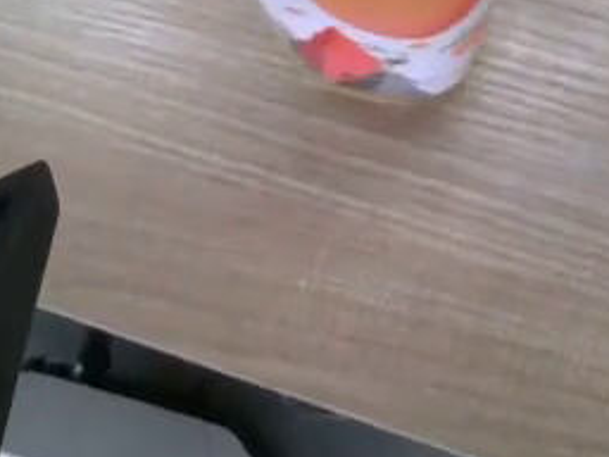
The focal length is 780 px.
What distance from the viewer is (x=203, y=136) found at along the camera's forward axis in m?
0.26

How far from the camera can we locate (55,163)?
0.26 m

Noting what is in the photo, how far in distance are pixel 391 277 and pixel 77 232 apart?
0.347 feet

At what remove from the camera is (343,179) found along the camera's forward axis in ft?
0.84

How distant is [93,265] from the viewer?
0.26 metres

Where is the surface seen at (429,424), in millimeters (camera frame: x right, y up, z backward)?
(40, -62, -248)

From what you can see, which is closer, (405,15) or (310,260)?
(405,15)

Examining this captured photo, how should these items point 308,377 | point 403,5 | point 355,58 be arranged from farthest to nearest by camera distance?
1. point 308,377
2. point 355,58
3. point 403,5

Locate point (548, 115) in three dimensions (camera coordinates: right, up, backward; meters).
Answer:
(0.080, 0.037, -0.256)

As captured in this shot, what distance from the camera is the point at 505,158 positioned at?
0.26 m

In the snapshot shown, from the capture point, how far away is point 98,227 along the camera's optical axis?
26.1 cm

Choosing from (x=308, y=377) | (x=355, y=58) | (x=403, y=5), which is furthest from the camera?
(x=308, y=377)

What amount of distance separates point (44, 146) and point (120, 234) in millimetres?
41

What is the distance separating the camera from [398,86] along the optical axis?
0.23 m

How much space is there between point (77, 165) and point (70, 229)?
22 mm

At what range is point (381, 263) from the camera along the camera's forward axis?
25.3 cm

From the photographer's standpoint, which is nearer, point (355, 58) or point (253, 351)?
point (355, 58)

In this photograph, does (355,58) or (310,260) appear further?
(310,260)

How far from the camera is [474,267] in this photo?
25.2 centimetres

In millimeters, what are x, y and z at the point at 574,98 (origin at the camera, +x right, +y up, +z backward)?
(88, 43, -255)

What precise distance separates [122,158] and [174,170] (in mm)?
19

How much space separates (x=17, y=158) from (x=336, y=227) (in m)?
0.11

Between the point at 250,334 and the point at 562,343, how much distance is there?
0.10 meters
